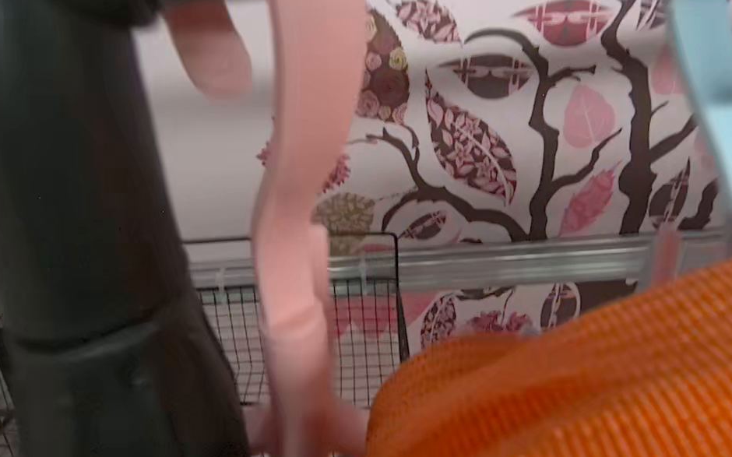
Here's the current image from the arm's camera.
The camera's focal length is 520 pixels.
Operator: distance from point (x=586, y=201) to point (x=610, y=258)?
(a) 8.7 cm (b) 13.3 cm (c) 20.4 cm (d) 5.7 cm
Robot: (d) 5.7 cm
Operator: How far away does point (x=586, y=201) sit from the point where this was shot?
(a) 51.3 cm (b) 96.7 cm (c) 182.5 cm
Robot: (a) 51.3 cm
Operator: Ranking point (x=546, y=25) and point (x=478, y=267) by distance from the camera, which comes out farther?
(a) point (x=546, y=25) (b) point (x=478, y=267)
Robot: (b) point (x=478, y=267)
Operator: Tell me the distance from the viewpoint to point (x=656, y=184).
(a) 23.7 cm (b) 50.8 cm
Robot: (b) 50.8 cm
Operator: Camera-to-point (x=414, y=82) range?
(a) 45.2 cm (b) 92.4 cm
Robot: (a) 45.2 cm
Operator: What distance separates point (x=610, y=258) from the camera?
(a) 25.3 cm (b) 51.6 cm (c) 12.4 cm
Robot: (b) 51.6 cm
